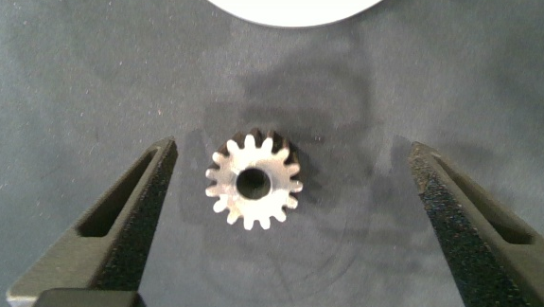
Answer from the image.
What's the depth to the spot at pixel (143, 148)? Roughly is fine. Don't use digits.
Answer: Fifteen centimetres.
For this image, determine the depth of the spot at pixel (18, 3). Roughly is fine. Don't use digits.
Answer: Fourteen centimetres.
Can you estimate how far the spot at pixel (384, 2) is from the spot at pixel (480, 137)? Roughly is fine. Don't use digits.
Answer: Eight centimetres.
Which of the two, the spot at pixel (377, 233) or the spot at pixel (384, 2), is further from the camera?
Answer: The spot at pixel (377, 233).
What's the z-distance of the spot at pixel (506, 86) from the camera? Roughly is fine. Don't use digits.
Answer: Fourteen centimetres.
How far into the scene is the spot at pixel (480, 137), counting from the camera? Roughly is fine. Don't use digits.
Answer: Fifteen centimetres.
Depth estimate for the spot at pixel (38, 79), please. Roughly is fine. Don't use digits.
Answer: Fifteen centimetres.
